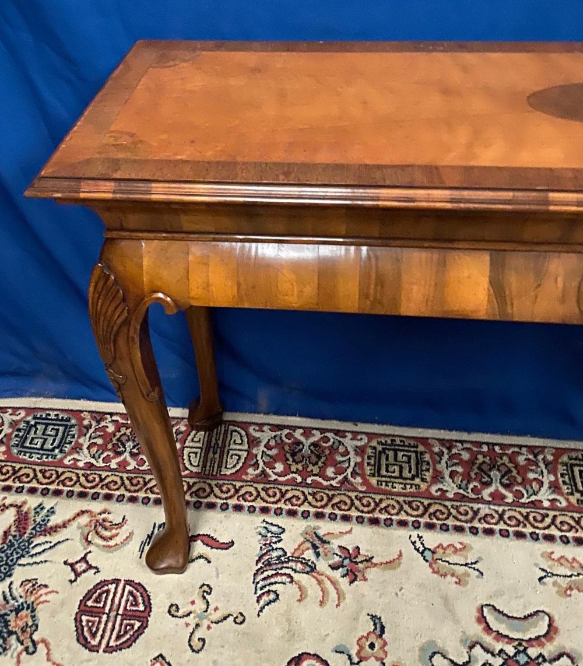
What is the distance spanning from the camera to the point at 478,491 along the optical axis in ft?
3.92

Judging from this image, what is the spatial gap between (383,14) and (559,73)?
30 centimetres

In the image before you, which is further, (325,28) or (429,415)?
(429,415)

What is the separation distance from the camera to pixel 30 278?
1292 millimetres

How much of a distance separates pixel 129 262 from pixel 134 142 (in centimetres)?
13

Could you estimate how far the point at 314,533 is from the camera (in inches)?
44.4

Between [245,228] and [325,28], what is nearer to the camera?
[245,228]

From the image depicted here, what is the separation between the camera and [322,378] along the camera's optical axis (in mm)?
1357

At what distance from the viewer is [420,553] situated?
1089mm

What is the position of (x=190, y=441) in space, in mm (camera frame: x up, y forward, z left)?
(-221, 1312, 205)

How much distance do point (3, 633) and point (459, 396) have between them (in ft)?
3.01

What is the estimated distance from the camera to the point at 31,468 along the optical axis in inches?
49.7

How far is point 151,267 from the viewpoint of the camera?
0.73m

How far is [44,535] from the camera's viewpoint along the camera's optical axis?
1136 millimetres

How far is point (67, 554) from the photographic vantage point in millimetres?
1103

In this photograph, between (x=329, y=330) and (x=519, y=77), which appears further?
(x=329, y=330)

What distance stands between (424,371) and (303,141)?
714 mm

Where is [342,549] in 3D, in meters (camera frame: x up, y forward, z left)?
(-0.37, 1.10, -0.09)

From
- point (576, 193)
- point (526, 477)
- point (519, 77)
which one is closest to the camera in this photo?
point (576, 193)

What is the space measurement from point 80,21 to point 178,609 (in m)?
0.95

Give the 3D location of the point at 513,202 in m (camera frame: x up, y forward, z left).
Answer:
(0.12, 0.61, -0.21)

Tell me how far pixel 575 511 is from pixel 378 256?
2.44ft

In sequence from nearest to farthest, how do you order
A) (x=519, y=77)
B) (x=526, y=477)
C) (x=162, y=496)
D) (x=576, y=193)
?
(x=576, y=193) → (x=519, y=77) → (x=162, y=496) → (x=526, y=477)
